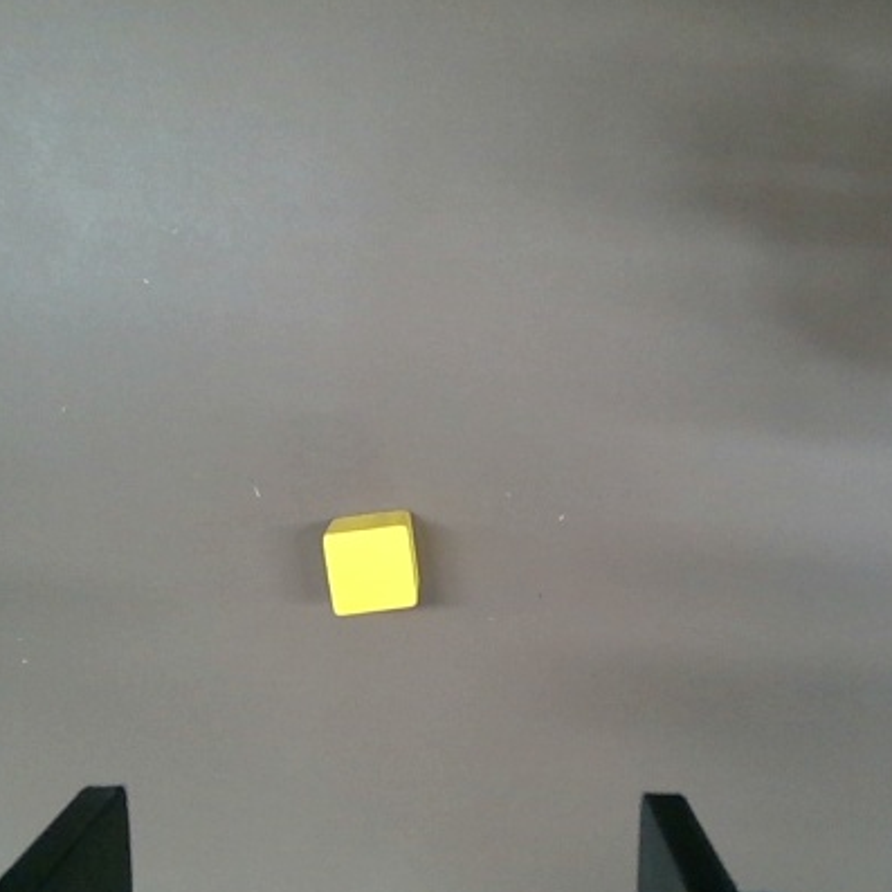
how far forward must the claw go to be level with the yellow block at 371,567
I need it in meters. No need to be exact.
The yellow block at 371,567: 0.34 m.

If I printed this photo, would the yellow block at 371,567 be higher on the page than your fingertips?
Yes.

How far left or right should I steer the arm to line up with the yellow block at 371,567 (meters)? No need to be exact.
Should be 0.03 m left.

